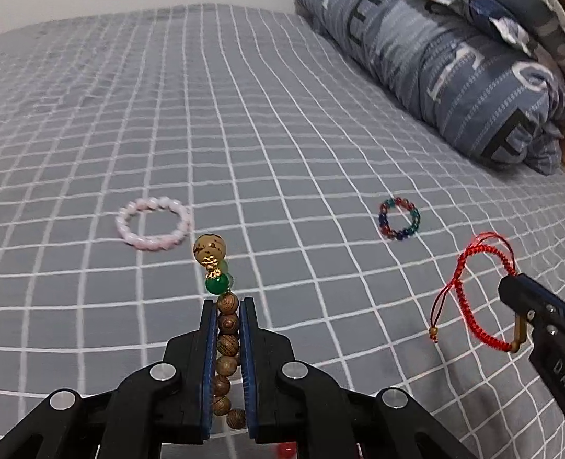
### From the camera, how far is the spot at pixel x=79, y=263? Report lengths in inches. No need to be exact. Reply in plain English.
9 in, roughly.

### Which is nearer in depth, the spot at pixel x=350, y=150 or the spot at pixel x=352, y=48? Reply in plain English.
The spot at pixel x=350, y=150.

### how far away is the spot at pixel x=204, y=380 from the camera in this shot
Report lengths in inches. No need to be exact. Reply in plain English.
The camera is 3 in from the spot at pixel x=204, y=380.

